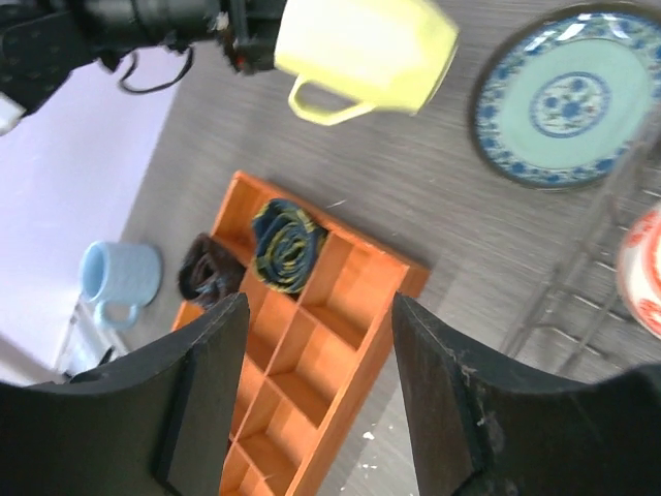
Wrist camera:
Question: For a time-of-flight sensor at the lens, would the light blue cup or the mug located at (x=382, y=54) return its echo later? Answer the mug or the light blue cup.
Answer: the light blue cup

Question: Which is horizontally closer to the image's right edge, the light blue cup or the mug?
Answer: the mug

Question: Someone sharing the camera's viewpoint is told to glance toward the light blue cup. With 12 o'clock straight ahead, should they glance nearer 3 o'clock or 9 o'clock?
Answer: 9 o'clock

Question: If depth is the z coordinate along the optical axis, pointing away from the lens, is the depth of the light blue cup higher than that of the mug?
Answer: yes

